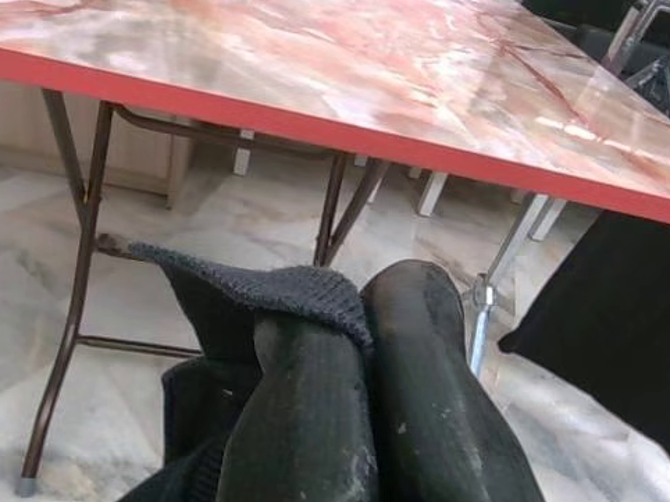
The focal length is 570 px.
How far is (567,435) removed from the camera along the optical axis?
46.90 inches

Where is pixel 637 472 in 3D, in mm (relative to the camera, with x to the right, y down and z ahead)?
(620, 456, 1163)

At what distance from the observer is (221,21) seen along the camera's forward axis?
1.326 ft

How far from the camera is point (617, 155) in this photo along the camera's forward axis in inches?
16.19

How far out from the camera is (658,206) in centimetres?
37.0

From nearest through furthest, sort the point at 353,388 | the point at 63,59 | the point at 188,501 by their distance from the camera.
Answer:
1. the point at 353,388
2. the point at 188,501
3. the point at 63,59

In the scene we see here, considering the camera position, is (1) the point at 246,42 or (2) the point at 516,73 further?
(2) the point at 516,73

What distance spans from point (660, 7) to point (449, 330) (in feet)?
2.579

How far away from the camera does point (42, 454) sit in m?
0.846

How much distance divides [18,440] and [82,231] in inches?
13.75

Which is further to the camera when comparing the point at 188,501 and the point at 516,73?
the point at 516,73

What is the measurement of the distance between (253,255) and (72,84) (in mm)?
1107

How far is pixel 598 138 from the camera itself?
431 millimetres

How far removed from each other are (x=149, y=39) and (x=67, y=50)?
0.189ft

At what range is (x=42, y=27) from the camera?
31.1cm

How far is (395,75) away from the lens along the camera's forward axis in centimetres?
41.3

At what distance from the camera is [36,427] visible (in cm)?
78.2

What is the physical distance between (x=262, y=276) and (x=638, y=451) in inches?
53.99

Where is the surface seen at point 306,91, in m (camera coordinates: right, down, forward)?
(-0.018, -0.095, 0.341)

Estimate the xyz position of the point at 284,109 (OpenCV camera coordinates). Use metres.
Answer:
(-0.028, -0.077, 0.311)

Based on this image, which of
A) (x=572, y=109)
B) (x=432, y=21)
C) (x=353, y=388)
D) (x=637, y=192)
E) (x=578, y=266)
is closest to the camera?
(x=353, y=388)

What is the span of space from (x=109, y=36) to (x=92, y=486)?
73.5cm

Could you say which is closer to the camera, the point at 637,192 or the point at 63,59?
the point at 63,59
